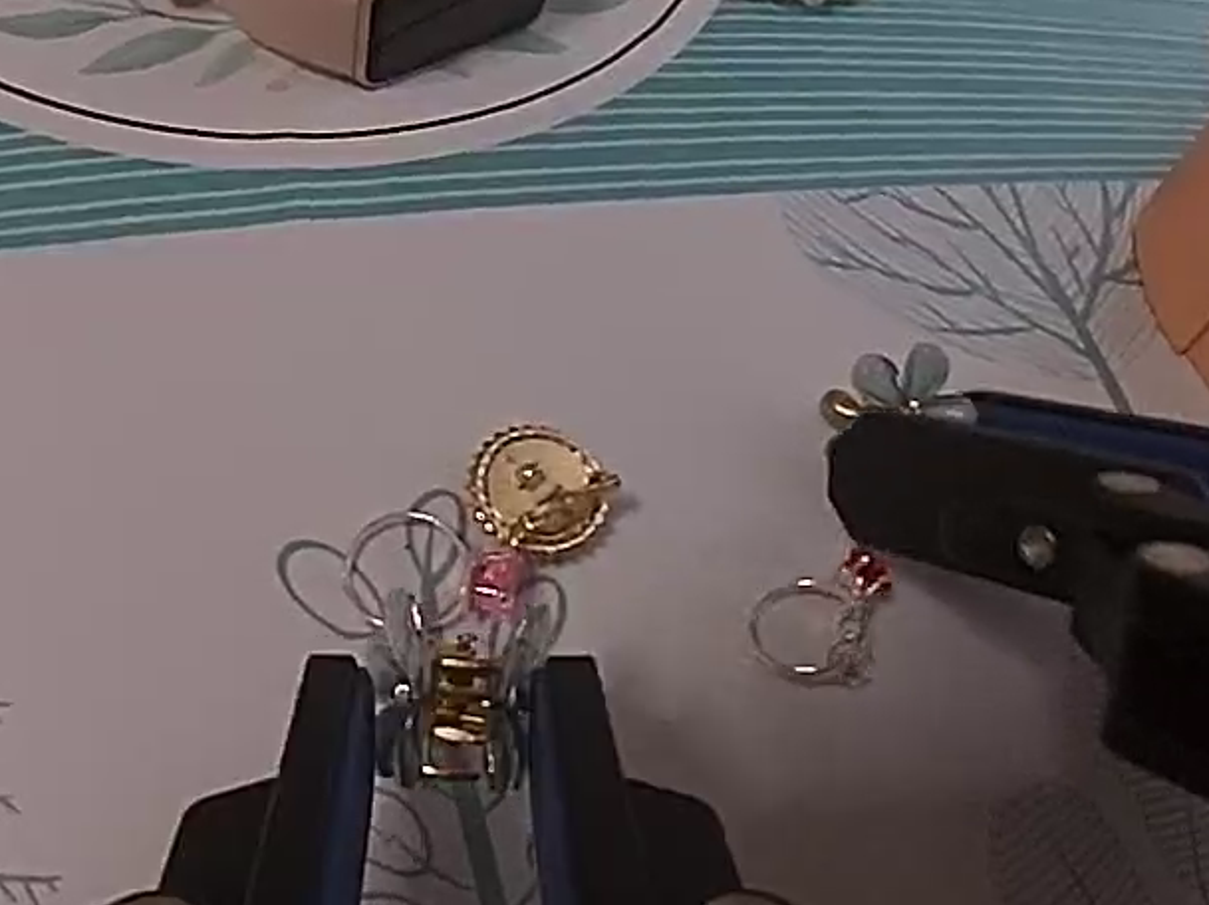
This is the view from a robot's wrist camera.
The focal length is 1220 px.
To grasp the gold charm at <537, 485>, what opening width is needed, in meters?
That'd be about 0.020m.
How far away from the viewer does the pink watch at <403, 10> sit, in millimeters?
Somewhere near 198mm.
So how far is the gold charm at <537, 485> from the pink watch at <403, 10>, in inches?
3.3in
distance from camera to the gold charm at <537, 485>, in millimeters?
166mm or so.
